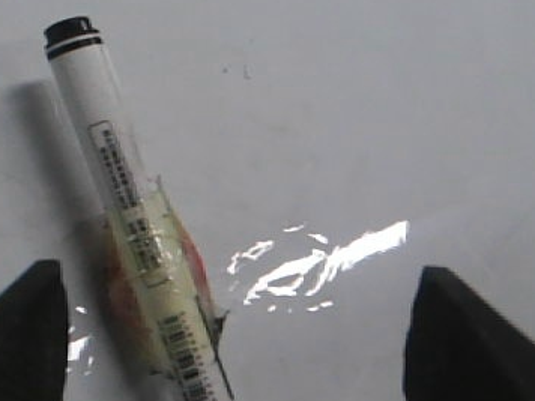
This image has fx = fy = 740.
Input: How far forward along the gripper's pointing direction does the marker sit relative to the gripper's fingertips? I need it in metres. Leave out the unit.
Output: 0.066
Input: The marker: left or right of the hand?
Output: left
